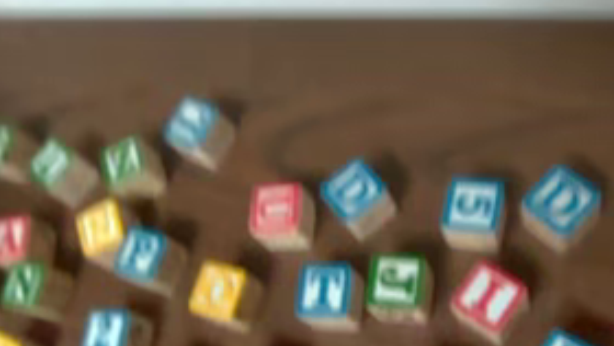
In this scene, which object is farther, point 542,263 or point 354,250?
point 354,250

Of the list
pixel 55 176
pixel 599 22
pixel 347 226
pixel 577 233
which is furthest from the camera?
pixel 55 176

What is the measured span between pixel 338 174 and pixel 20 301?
22.3cm

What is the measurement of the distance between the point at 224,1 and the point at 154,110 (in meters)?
0.095

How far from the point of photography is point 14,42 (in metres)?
0.613

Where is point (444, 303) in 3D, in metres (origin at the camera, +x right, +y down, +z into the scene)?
(0.078, 0.074, 0.398)

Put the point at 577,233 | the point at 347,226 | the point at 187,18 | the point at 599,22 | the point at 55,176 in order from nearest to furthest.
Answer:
the point at 577,233, the point at 347,226, the point at 599,22, the point at 55,176, the point at 187,18

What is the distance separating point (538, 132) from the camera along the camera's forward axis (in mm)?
423

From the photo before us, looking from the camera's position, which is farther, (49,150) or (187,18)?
(187,18)

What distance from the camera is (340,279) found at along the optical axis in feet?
1.289

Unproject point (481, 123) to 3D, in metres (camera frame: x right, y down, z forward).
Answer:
(0.107, -0.030, 0.438)

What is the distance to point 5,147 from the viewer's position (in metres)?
0.525

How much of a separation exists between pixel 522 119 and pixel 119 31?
1.052ft

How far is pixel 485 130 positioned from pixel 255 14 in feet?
0.650

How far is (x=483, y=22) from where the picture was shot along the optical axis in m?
0.469

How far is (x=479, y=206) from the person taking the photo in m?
0.383

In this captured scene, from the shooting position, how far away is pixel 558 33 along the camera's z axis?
0.447 m

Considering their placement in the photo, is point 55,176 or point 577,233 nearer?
point 577,233

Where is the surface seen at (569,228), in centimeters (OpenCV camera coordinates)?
(13.6, 2.9, 36.2)

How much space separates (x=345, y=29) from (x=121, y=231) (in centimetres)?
20.3

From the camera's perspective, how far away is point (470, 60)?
1.509ft

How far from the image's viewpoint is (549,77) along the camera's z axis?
1.431ft

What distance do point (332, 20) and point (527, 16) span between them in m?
0.132
